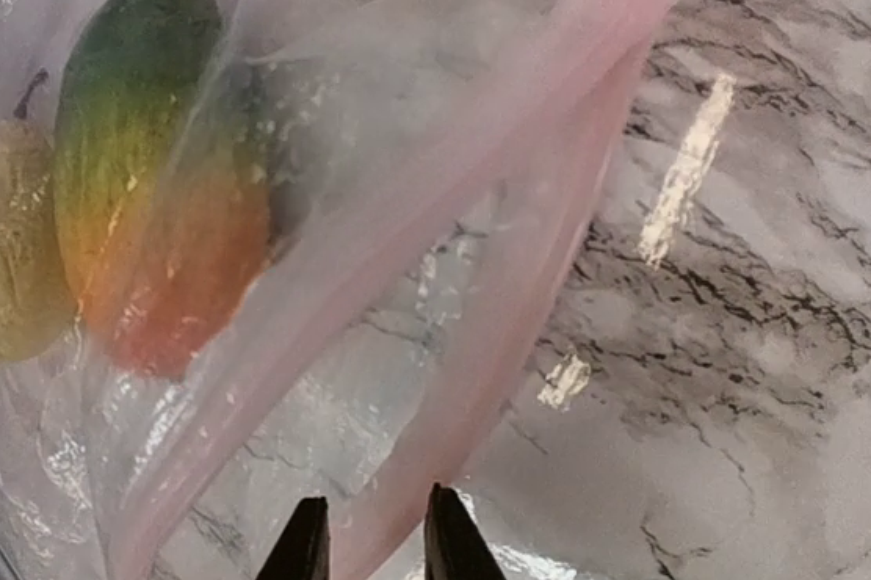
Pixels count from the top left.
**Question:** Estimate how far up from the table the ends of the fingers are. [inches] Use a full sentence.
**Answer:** The fingertips are 1.5 inches off the table.

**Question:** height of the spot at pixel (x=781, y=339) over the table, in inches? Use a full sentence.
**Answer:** Relative to the table, the height of the spot at pixel (x=781, y=339) is 0.0 inches.

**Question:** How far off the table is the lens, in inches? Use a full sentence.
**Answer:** The lens's height over the table is 5.0 inches.

